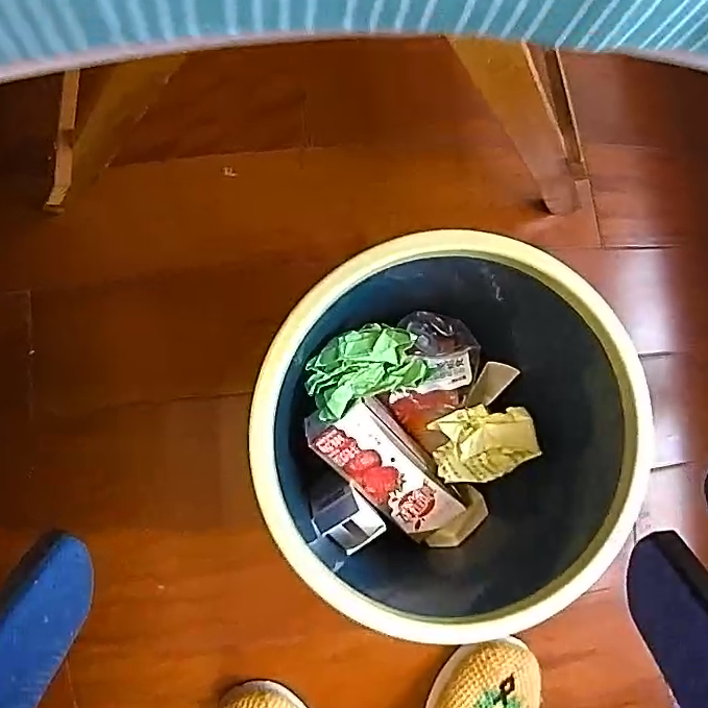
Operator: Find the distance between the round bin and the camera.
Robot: 423 millimetres
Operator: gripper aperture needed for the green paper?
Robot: 45 millimetres
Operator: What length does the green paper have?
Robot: 82 millimetres
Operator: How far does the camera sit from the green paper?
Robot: 430 millimetres
